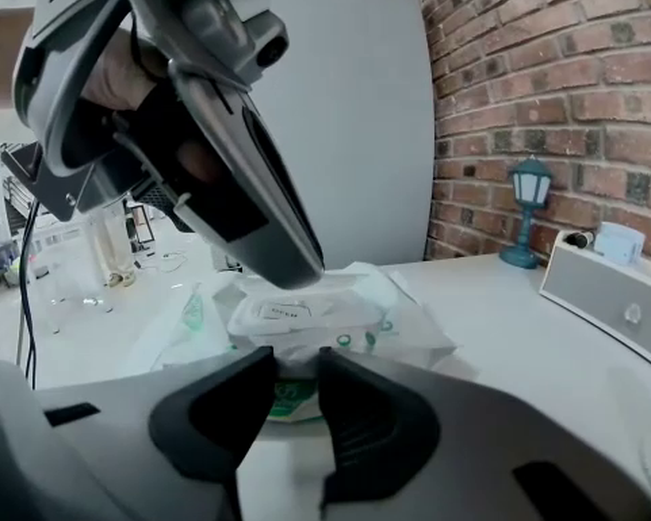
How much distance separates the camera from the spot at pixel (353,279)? 7.0 inches
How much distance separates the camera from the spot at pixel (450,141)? 18.6 inches
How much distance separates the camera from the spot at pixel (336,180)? 16.5 inches
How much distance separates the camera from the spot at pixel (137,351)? 4.9 inches
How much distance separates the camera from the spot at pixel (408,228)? 20.2 inches
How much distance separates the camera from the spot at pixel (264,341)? 4.7 inches
